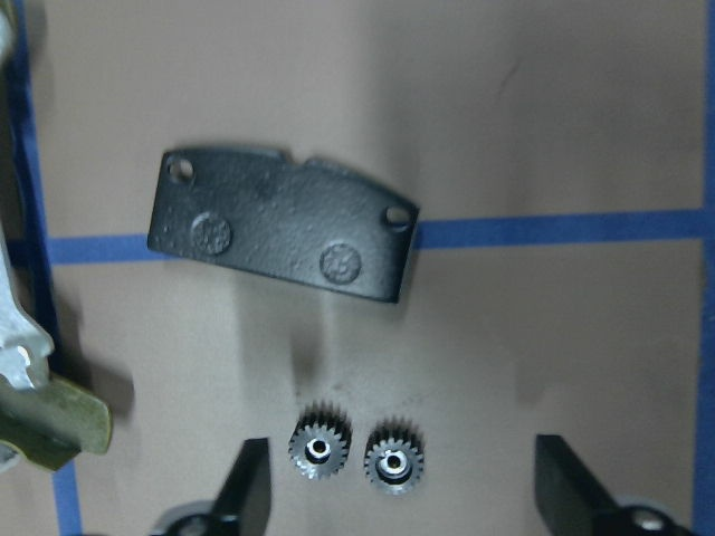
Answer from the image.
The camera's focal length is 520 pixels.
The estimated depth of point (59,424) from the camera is 7.1 in.
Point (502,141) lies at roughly 6.9 in from the camera.
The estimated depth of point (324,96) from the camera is 7.0 in.
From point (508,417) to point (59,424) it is 6.3 in.
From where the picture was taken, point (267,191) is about 6.8 in away.
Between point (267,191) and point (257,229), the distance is 0.5 in.
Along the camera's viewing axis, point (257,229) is 6.9 in out.
